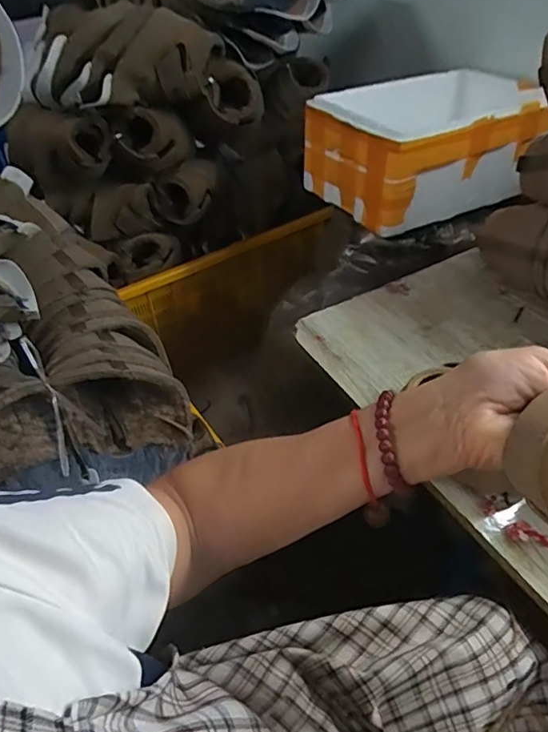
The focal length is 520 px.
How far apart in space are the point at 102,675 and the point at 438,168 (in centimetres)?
89.5

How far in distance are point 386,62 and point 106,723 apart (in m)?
1.807

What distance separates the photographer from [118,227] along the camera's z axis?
3.940ft

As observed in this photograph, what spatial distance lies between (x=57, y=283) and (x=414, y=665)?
0.662m

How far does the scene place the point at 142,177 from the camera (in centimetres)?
119.9

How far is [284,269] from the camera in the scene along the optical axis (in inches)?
59.02

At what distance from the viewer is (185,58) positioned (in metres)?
1.005

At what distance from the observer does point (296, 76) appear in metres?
1.199

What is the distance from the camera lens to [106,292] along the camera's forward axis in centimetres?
81.4

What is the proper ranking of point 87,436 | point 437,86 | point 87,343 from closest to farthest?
point 87,436 → point 87,343 → point 437,86

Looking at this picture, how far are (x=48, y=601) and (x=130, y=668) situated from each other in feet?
0.197

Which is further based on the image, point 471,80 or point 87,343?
point 471,80

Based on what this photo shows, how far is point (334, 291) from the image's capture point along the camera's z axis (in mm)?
1010

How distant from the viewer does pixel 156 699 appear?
9.56 inches

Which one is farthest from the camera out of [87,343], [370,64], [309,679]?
[370,64]

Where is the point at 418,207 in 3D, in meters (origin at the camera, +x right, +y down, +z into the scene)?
(0.252, -0.276, 0.931)

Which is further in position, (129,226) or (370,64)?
(370,64)

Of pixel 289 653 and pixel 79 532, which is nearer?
pixel 79 532

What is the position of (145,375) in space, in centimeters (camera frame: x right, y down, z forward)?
(-16.8, 1.3, 67.1)

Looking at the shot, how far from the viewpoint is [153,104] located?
1.054m

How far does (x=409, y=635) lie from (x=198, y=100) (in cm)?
101.4

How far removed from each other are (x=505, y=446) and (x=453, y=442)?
2.8 centimetres

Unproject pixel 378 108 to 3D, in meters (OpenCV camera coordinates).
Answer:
(0.213, -0.524, 1.093)
